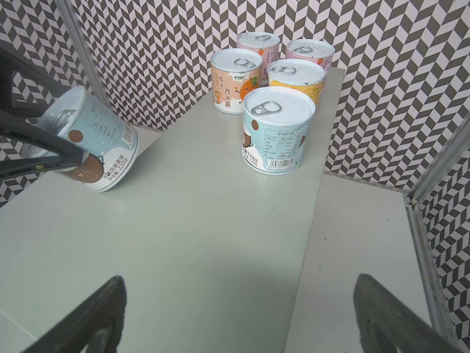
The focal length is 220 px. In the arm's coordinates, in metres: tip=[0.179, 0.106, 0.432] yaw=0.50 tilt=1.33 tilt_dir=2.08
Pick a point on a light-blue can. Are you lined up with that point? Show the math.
Light-blue can: at (278, 108)
Spot straight below the gripper: (239, 344)
Gap right in the image: about 0.047 m
Gap up in the image: about 0.170 m
Image right, in the arm's axes = (cos(yaw), sin(yaw)) = (cos(0.50), sin(0.50)) = (0.878, 0.479)
Image up, in the arm's axes = (-sin(yaw), cos(yaw)) = (-0.479, 0.878)
Move = gap right * image right + gap up * image up = 0.047 * (0.878, 0.479) + 0.170 * (-0.479, 0.878) = (-0.040, 0.172) m
New position = tip + move = (0.179, 0.106) + (-0.040, 0.172) = (0.139, 0.278) m
Length of the move = sqrt((-0.040)^2 + 0.172^2) = 0.177 m
Lined up (within 0.02 m)? 0.177 >= 0.02, so no
